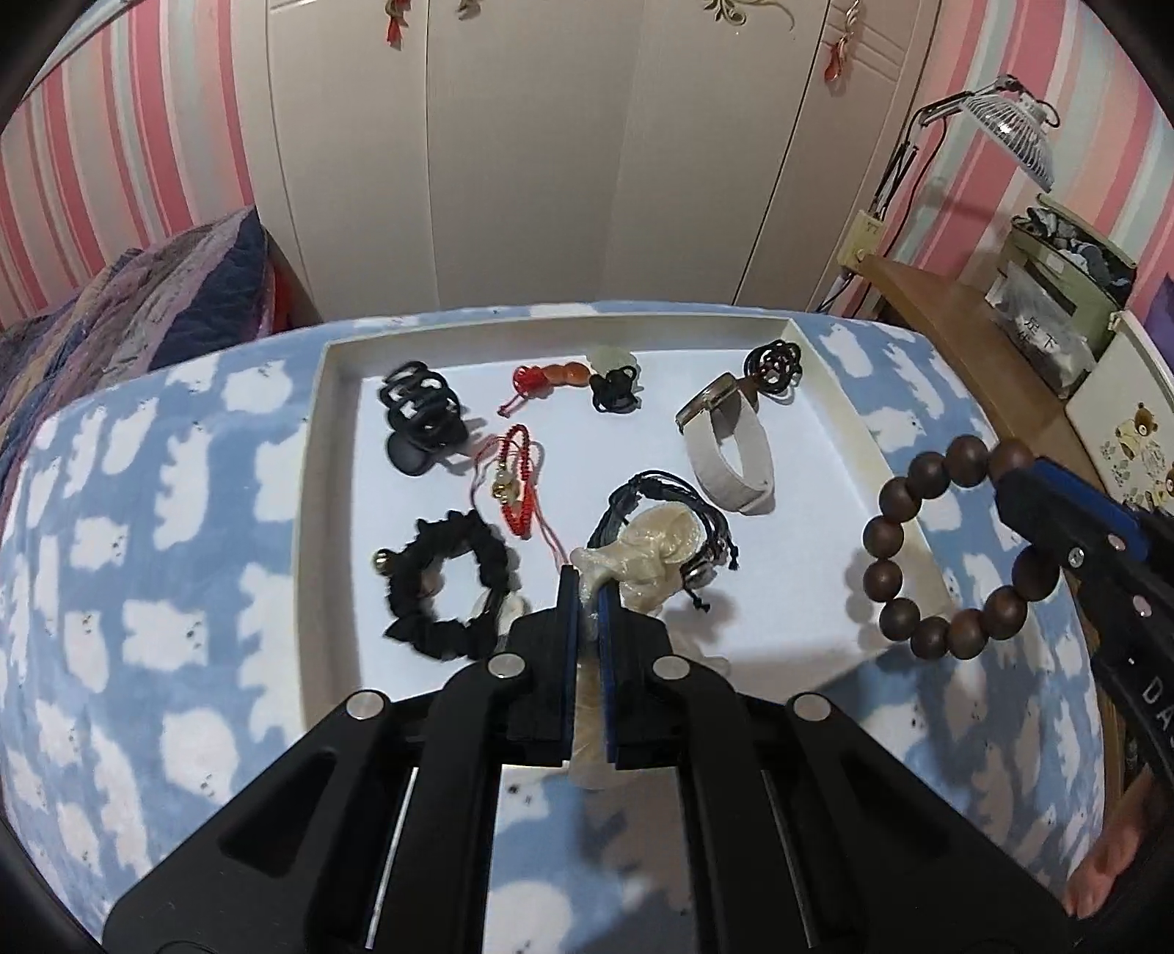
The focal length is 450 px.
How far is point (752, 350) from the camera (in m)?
0.314
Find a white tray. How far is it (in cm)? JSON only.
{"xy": [792, 621], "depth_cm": 21.7}
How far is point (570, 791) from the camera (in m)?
0.161
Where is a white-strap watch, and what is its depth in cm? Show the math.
Pixel: (735, 492)
Endpoints: (699, 393), (757, 507)
Span in the image = √((757 - 699)² + (507 - 393)²) = 128 px
Physical span ≈ 7.1 cm
Depth = focal length · physical span / span in the image = 450 · 7.1 / 128 = 25.0 cm
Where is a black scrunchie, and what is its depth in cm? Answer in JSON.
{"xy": [454, 534], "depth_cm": 20.4}
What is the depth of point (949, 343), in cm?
43.5
